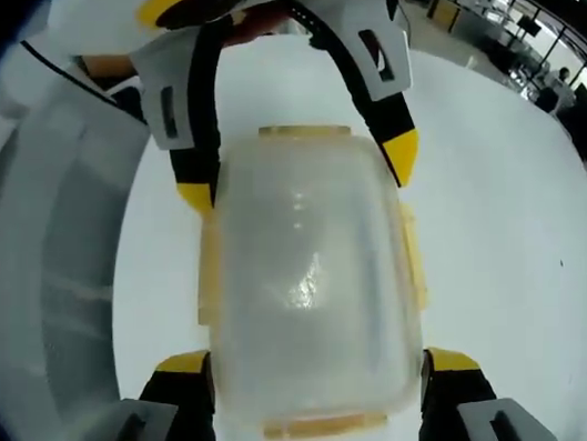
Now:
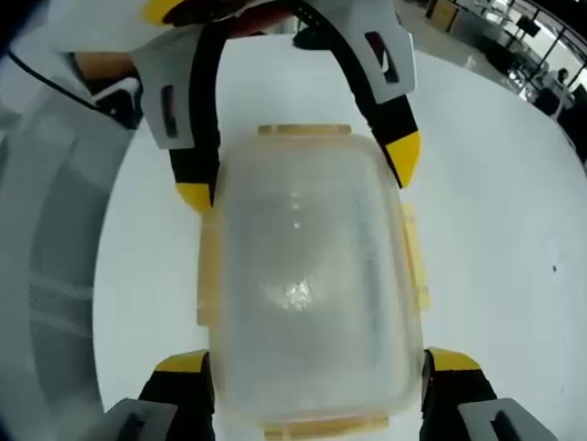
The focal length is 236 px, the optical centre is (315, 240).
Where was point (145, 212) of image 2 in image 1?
[172, 208]
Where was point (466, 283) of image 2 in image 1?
[485, 276]
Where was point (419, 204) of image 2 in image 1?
[442, 203]
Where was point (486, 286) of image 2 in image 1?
[502, 279]
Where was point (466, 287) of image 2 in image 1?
[485, 279]
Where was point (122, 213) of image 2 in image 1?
[145, 209]
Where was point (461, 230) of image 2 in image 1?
[479, 227]
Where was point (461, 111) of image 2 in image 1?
[472, 114]
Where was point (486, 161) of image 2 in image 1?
[498, 162]
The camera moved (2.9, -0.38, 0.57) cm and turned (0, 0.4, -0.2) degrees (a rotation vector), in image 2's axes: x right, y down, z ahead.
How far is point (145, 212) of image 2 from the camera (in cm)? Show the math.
Same point in image 1: (172, 208)
Lens distortion: too large to triangulate
Estimated depth ≈ 18.9 cm
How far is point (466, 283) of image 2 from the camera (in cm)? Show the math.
Same point in image 1: (485, 276)
Lens distortion: too large to triangulate
Estimated depth ≈ 19.4 cm
